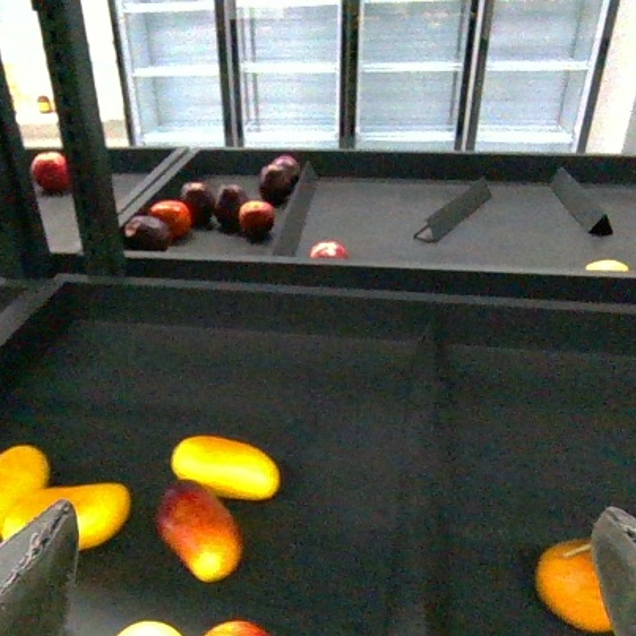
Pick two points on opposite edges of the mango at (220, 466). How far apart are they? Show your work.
Physical size ~ 11.6 cm
Endpoints: (172, 454), (277, 480)
Size in the image = sqrt((277 - 172)**2 + (480 - 454)**2) = 108 px
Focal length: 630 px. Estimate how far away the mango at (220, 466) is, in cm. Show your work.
Depth = focal length * physical size / size in the image = 630 * 11.6 / 108 = 67.7 cm
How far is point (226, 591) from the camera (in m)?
0.567
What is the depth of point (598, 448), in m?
0.727
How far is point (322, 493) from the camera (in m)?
0.672
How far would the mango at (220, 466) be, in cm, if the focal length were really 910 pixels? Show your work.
Depth = focal length * physical size / size in the image = 910 * 11.6 / 108 = 97.7 cm
